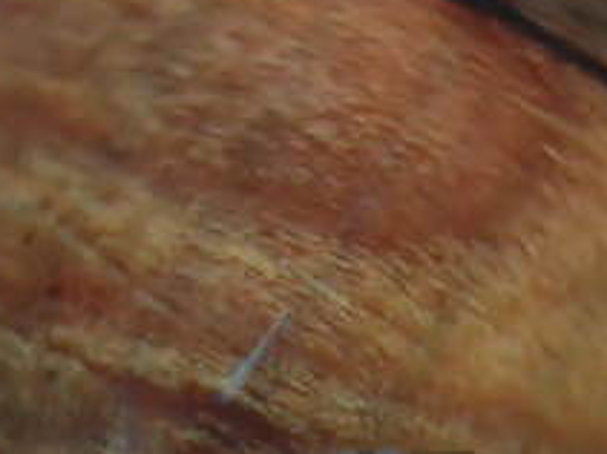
| the point at x=605, y=349 depth from viewpoint | 42.2 centimetres |
| the point at x=326, y=150 depth value | 42.3 centimetres |
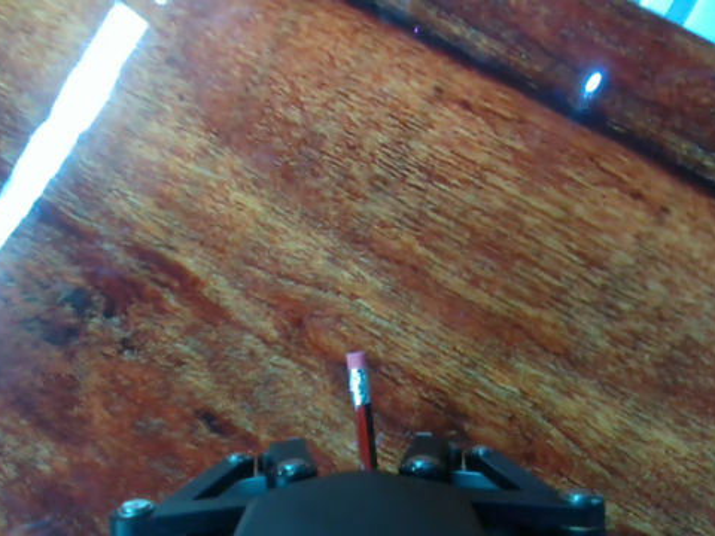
| the point at x=280, y=431 depth from viewpoint | 32.3 centimetres |
| the point at x=414, y=200 depth value | 32.0 centimetres |
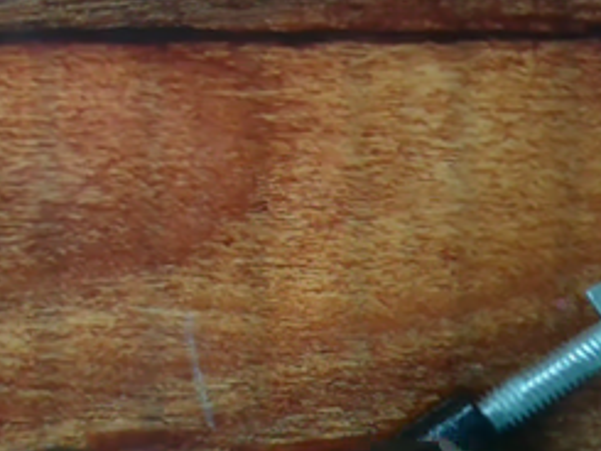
| the point at x=378, y=319 depth from viewpoint | 42.9 centimetres |
| the point at x=543, y=172 depth value | 42.8 centimetres |
